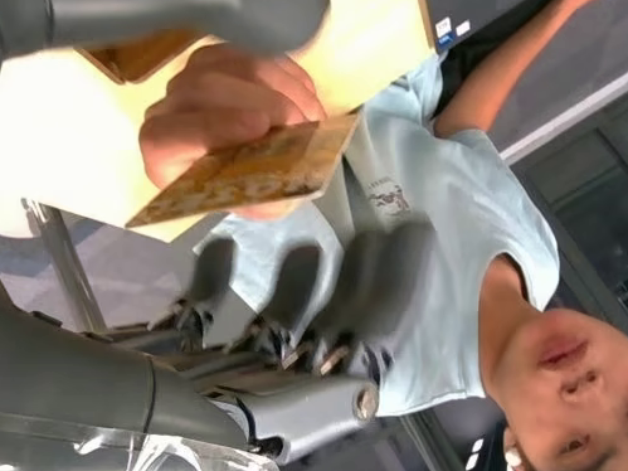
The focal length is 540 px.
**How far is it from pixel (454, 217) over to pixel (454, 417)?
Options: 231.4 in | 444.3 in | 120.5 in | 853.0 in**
120.5 in

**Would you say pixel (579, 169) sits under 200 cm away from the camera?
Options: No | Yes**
No

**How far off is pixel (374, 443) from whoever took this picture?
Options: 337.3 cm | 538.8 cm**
337.3 cm

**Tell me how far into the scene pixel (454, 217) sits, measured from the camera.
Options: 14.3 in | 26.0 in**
26.0 in

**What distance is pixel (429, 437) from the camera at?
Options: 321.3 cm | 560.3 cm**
321.3 cm

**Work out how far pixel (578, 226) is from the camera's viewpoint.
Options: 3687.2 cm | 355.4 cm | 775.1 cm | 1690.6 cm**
355.4 cm

